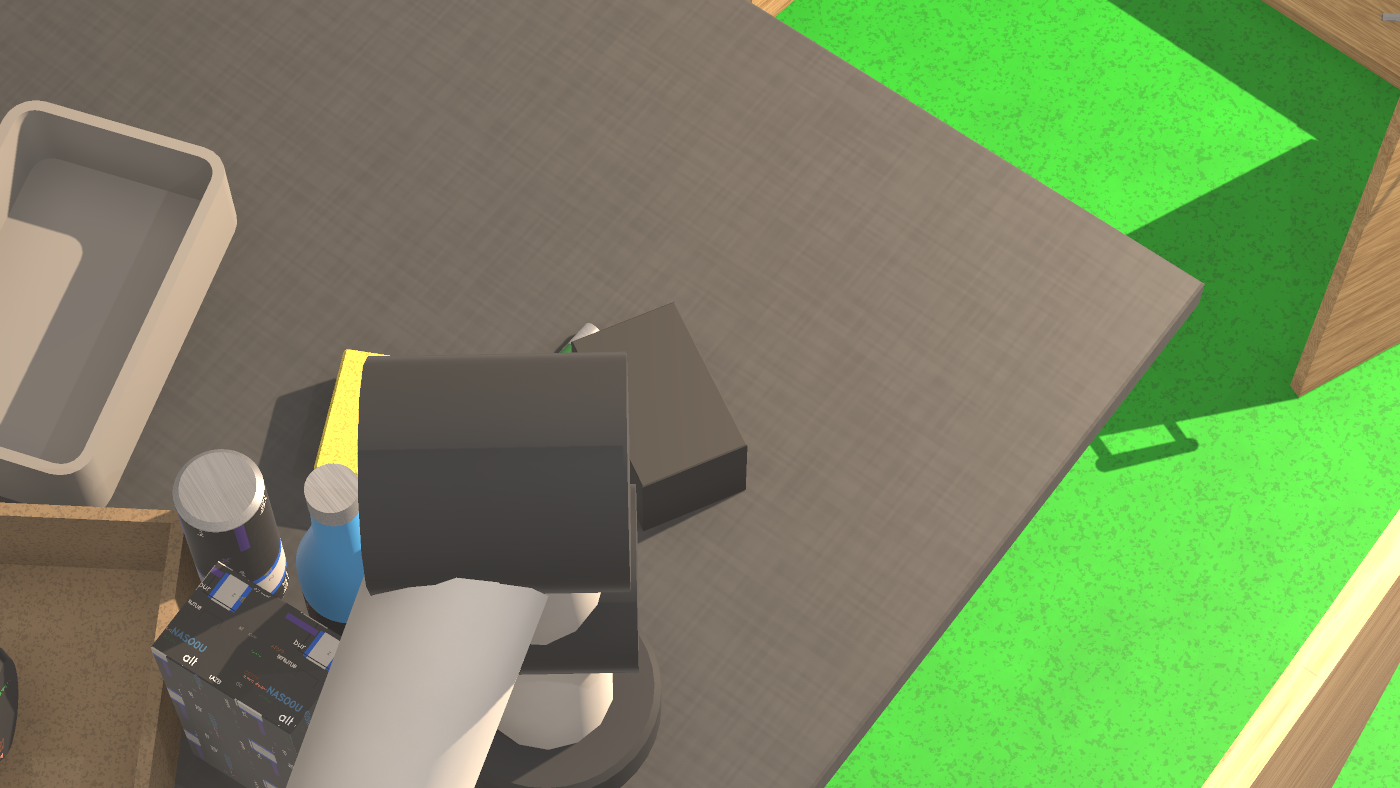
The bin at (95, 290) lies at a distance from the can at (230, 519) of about 0.29 metres.
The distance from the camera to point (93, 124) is 1.96 metres.
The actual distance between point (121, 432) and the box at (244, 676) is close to 0.28 metres.
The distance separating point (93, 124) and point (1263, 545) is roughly 1.23 metres.
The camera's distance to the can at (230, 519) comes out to 1.75 metres.
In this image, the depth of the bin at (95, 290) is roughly 1.97 metres.
